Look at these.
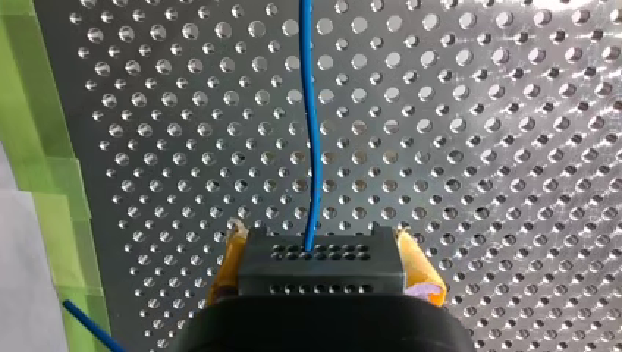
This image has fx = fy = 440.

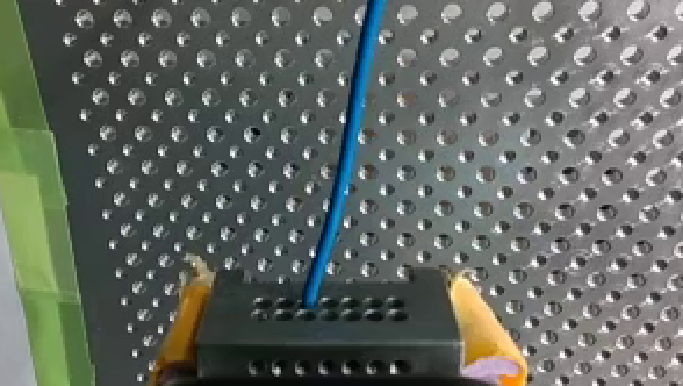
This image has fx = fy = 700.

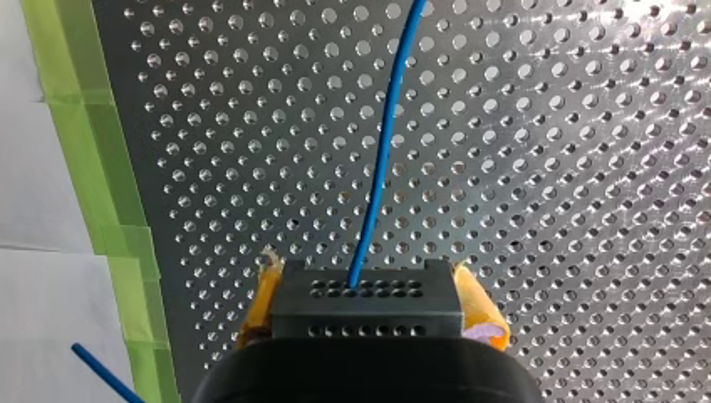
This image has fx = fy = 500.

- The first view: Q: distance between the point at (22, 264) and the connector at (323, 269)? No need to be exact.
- ~336 millimeters
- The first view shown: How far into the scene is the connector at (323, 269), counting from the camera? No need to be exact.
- ~109 millimeters
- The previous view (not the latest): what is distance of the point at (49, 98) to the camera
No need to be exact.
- ~370 millimeters
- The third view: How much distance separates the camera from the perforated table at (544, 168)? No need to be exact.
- ~337 millimeters
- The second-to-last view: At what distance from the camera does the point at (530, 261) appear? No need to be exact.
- ~378 millimeters
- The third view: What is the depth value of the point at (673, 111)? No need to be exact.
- ~316 millimeters
